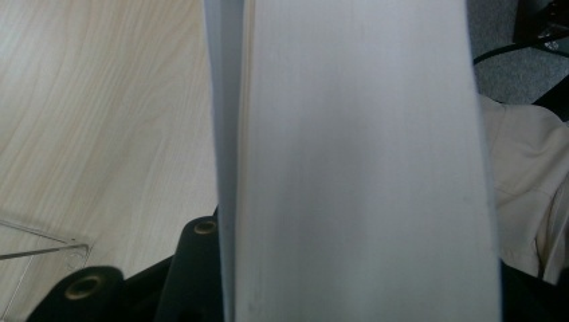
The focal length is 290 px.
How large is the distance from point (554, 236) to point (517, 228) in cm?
3.3

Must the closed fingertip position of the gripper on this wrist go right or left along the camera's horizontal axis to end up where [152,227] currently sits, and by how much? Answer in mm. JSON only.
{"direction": "left", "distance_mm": 130}

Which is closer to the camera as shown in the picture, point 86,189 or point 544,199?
point 86,189

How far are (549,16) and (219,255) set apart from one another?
161.7 cm

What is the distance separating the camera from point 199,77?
29.7 cm

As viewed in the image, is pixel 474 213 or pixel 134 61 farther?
pixel 134 61

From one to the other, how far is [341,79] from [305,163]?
0.77 inches

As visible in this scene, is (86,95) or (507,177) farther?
(507,177)

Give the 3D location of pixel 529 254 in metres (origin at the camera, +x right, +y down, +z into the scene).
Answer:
(0.275, 0.105, 0.322)

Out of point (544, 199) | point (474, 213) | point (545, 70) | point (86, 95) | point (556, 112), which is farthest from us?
point (545, 70)

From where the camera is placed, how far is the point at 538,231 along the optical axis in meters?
0.327

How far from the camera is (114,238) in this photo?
260 millimetres

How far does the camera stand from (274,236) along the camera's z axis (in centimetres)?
5.8

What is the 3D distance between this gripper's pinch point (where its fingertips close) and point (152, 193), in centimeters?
20.8

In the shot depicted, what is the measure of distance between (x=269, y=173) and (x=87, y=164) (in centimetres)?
28.1

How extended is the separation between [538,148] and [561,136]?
30 millimetres

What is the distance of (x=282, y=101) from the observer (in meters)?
0.060

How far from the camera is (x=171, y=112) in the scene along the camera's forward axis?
28.8cm

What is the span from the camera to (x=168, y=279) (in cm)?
6.3

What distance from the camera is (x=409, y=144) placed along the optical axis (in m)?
0.060

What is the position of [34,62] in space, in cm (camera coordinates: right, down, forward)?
(-25.3, -10.0, 29.2)

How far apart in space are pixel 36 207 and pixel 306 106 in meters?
0.311

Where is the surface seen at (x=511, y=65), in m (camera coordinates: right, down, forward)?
(0.874, -0.365, 1.100)

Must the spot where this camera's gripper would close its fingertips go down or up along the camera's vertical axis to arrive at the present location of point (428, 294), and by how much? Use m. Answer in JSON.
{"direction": "down", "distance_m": 0.020}

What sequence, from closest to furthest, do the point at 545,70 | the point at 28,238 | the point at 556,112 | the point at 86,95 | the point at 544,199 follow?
the point at 28,238
the point at 86,95
the point at 544,199
the point at 556,112
the point at 545,70

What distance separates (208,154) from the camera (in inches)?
11.03

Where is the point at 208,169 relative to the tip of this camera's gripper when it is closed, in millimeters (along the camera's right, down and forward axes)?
(-82, 2, 165)
